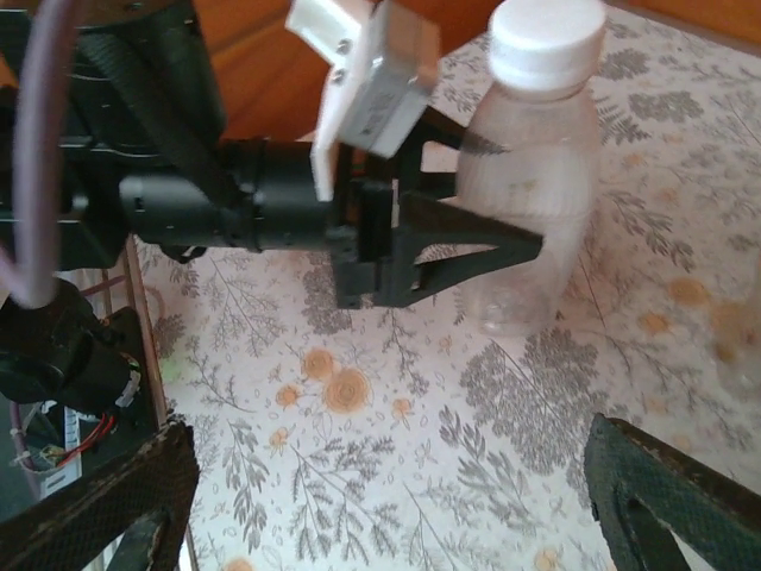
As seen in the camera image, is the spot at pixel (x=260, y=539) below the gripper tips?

Yes.

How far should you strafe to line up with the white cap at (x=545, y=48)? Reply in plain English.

Maybe 5.3 centimeters to the right.

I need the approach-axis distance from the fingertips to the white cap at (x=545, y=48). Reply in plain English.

Something like 10.4 centimeters.

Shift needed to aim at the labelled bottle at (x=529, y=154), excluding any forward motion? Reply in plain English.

Move 6.1 centimeters to the right and 3.4 centimeters up to align with the labelled bottle at (x=529, y=154).

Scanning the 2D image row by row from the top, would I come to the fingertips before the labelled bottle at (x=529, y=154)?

No.

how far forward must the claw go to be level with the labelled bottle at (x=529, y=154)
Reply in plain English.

Roughly 13.4 centimeters ahead of the tips.

